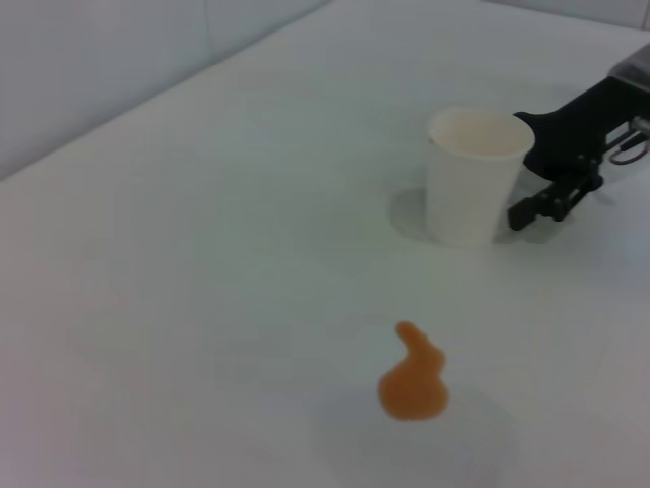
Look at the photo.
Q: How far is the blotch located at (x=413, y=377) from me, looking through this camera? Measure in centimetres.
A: About 35.3 centimetres from the camera.
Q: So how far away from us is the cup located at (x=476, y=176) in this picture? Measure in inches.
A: I'd say 15.8 inches.
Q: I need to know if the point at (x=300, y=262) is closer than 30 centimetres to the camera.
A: no
